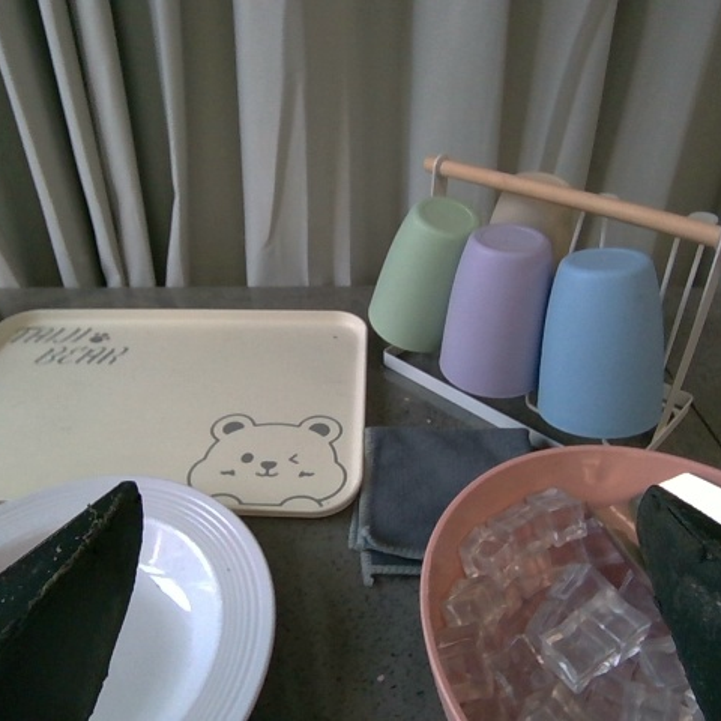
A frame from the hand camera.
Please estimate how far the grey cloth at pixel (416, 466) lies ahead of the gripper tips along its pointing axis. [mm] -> I'd say 253 mm.
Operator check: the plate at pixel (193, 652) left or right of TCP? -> Left, no doubt.
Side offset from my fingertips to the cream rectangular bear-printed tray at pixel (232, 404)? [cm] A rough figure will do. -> It comes to 10 cm to the left.
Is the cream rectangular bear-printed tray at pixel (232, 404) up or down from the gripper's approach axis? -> Shift down.
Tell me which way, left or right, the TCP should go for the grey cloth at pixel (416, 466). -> I'd say right.
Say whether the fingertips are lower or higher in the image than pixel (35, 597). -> In the image, the fingertips appear higher than pixel (35, 597).
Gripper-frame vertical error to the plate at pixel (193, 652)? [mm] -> For the arm to point straight at the plate at pixel (193, 652), its up/down shift in the gripper's frame is 217 mm down.
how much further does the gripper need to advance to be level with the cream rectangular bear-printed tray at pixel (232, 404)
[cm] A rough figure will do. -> 34 cm in the pointing direction.
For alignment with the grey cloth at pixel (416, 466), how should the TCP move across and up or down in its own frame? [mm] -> Move the gripper 44 mm to the right and 200 mm down.
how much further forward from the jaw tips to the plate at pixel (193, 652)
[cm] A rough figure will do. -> Around 12 cm to go.
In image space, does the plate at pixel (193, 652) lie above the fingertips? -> No.
